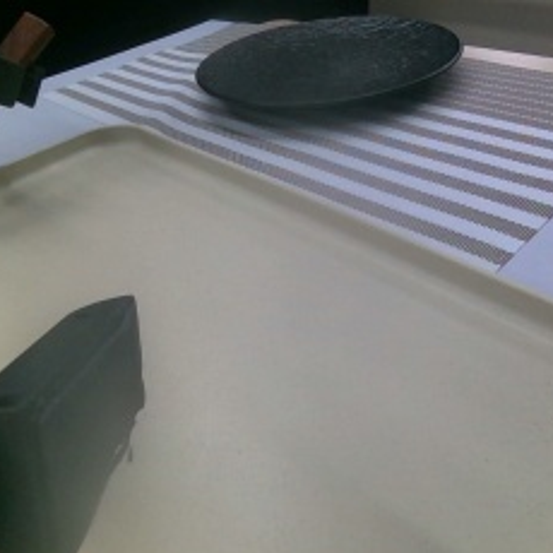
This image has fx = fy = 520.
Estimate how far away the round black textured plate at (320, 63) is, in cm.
39.4
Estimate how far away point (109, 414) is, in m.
0.078
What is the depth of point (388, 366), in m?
0.188
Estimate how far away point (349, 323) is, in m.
0.207
